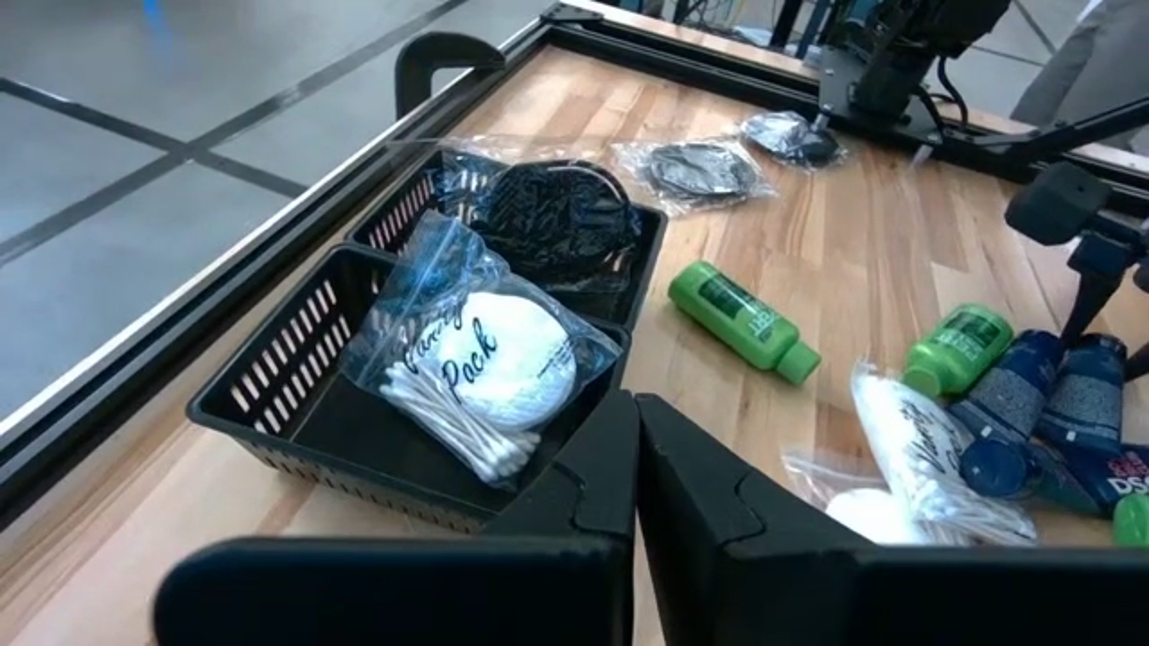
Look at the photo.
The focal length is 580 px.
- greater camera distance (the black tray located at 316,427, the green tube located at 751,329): the green tube
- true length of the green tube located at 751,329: 10.0 cm
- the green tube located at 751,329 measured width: 3.3 cm
